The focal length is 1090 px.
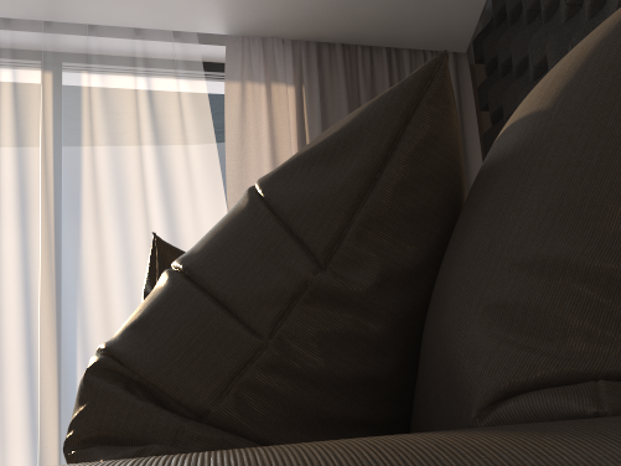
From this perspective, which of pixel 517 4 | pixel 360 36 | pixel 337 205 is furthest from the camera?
pixel 360 36

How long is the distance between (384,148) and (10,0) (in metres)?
3.13

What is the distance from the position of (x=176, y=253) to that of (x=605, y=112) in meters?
0.73

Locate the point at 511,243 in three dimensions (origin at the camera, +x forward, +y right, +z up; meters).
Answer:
(0.92, 0.17, -0.01)

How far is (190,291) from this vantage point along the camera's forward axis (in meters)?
1.13

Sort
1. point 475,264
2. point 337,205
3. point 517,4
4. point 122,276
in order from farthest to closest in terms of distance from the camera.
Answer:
point 122,276 > point 517,4 > point 337,205 > point 475,264

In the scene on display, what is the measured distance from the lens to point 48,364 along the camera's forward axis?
12.1 ft

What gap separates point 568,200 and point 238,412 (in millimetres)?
383

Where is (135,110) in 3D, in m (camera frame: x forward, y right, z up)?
(4.06, -0.61, 0.43)

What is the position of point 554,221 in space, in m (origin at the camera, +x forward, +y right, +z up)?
(0.90, 0.21, 0.01)

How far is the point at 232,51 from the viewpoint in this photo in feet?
13.8

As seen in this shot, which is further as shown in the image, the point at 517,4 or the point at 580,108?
the point at 517,4

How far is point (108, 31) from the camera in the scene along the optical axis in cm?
413

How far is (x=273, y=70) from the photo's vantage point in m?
4.18

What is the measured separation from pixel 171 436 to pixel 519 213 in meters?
0.39

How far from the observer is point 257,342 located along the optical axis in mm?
1069

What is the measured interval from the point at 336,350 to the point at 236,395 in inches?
4.2

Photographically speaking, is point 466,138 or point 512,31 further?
point 466,138

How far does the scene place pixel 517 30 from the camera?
3.68 m

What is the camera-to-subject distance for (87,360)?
3770 millimetres

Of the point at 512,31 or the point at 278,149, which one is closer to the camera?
the point at 512,31

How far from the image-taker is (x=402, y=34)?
4.22 m

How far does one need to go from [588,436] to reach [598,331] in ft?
1.03
